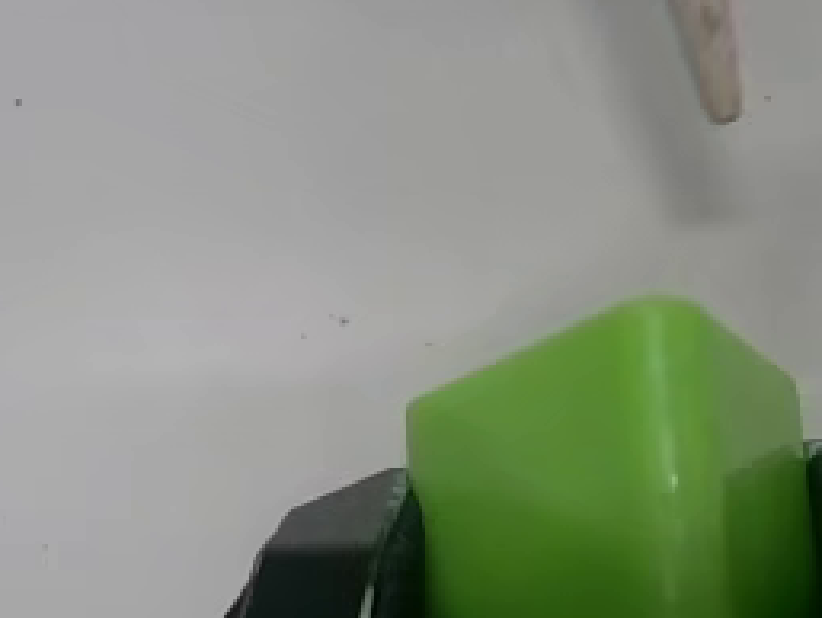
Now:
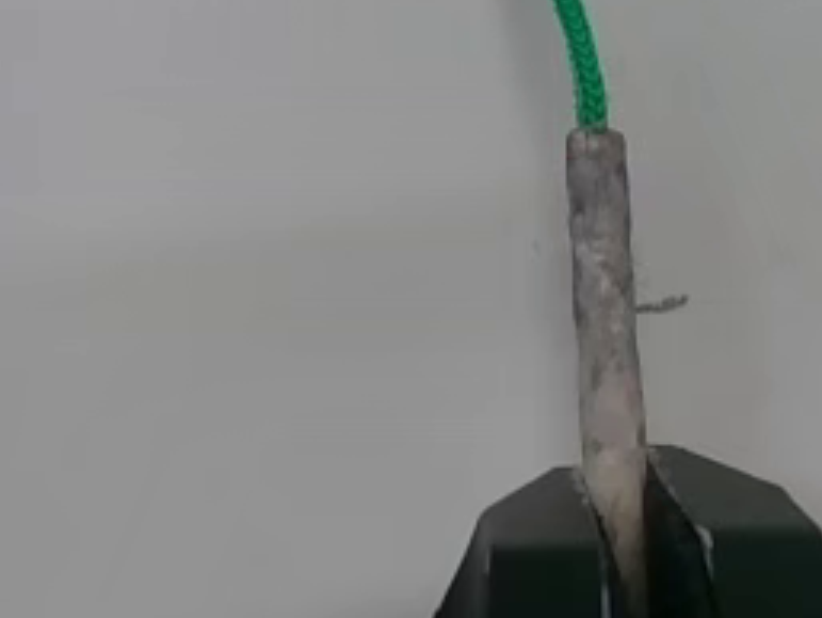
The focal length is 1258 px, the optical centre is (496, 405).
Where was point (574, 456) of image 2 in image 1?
out of view
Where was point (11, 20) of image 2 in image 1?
out of view
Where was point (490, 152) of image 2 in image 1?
hidden
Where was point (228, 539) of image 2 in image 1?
out of view
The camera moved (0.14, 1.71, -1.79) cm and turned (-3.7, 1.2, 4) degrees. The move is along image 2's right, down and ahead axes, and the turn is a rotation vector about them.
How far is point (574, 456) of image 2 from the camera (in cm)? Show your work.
In image 1: out of view, so can't triangulate
Depth ≈ 11.1 cm
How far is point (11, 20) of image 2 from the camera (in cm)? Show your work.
In image 1: out of view, so can't triangulate
Depth ≈ 12.5 cm
